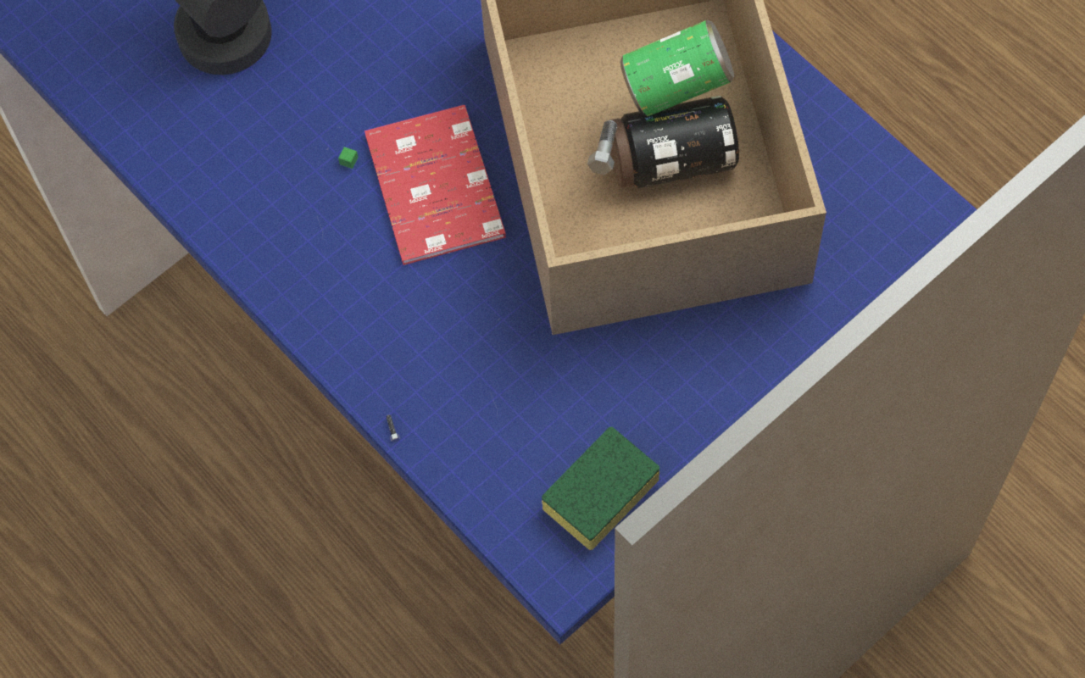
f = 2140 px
The block seen at <347, 158> closer than 20 ft to the lens? True or false? True.
At what distance from the camera does the bolt seen at <604, 147> appear (feet)? Digits only. 7.8
Which is further into the scene, the spot at <768, 2> or the spot at <725, 21>? spot at <768, 2>
In three-dimensional space, how far apart are the block seen at <347, 158> and the book seen at <435, 185> (feet)? Digits only. 0.4
If I'm looking through this camera, how far away is the book seen at <435, 185> (feet)? Digits only. 8.1
Checking: how far is the sponge seen at <600, 487> from my camera right now (feet)? Digits only. 7.5
Does the spot at <80, 531> lie beyond 20 ft of the camera? True or false? False.
